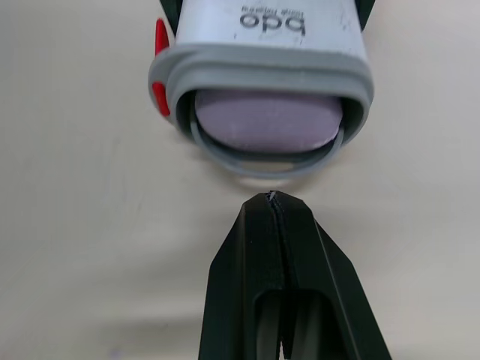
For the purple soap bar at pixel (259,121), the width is 0.8 inches.
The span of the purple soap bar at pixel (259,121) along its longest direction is 1.9 inches.
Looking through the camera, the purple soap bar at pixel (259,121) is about 3.8 inches away.
